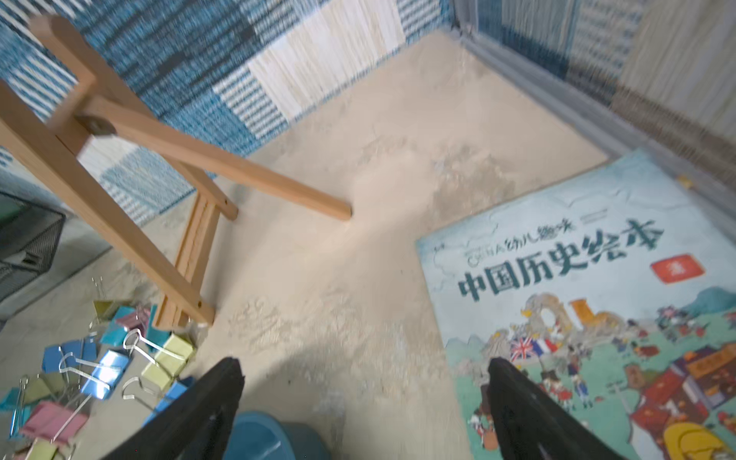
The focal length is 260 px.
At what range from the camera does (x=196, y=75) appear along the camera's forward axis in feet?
1.379

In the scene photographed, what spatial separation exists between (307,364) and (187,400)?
20.2 cm

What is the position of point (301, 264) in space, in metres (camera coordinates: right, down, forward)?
(-0.076, 0.042, 0.319)

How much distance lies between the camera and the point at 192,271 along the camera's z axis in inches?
12.62

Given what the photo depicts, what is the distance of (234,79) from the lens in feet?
1.440

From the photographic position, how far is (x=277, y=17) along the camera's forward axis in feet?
1.304

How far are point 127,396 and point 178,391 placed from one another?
5.10 inches

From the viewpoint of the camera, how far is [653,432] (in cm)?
14.7

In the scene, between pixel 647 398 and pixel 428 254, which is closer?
pixel 647 398

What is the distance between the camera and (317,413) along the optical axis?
0.761ft

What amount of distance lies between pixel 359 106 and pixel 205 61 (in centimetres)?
25.3

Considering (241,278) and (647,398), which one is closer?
(647,398)

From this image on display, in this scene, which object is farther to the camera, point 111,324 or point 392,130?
point 111,324

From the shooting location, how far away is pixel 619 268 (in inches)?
7.24

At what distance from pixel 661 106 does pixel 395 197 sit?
253 mm

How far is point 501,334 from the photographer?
199mm

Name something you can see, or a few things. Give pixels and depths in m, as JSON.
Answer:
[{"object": "clips", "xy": [99, 367], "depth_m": 0.357}, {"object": "picture book", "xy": [597, 298], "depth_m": 0.183}]

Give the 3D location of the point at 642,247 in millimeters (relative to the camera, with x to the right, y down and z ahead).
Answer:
(199, 13, 184)
